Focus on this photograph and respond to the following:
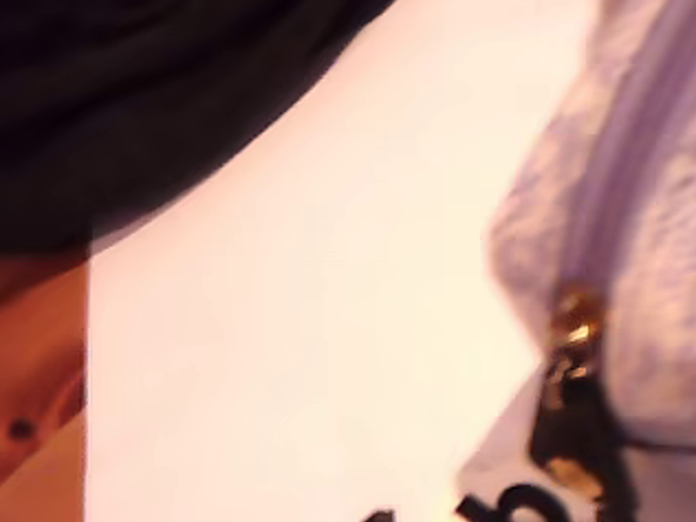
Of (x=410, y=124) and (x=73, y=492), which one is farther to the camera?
(x=410, y=124)

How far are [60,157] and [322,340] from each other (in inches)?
3.21

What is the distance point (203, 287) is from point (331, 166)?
0.04m

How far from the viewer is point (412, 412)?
0.693 ft

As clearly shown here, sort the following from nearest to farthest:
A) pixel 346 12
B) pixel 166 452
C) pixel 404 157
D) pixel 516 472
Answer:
1. pixel 516 472
2. pixel 166 452
3. pixel 404 157
4. pixel 346 12

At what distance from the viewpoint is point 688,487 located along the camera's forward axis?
0.18 m

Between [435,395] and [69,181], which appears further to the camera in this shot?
[69,181]

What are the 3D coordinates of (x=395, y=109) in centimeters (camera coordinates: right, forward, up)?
(1.2, 26.2, 3.9)

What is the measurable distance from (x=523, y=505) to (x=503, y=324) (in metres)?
0.04

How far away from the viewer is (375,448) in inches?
8.22

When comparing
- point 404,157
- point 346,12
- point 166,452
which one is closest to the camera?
point 166,452

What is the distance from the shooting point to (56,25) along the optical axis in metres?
0.27

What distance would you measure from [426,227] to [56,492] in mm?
102

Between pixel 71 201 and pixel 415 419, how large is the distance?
103mm

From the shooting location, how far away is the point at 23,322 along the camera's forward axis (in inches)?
10.02

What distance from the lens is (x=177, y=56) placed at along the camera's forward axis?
10.44 inches

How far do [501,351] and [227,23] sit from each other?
116mm

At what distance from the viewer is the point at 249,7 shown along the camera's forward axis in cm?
26.9

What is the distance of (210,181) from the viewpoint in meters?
0.26

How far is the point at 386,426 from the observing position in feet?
0.69

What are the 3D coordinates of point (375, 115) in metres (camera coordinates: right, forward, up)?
(0.007, 0.263, 0.038)

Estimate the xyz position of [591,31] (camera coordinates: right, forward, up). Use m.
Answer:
(0.064, 0.259, 0.060)
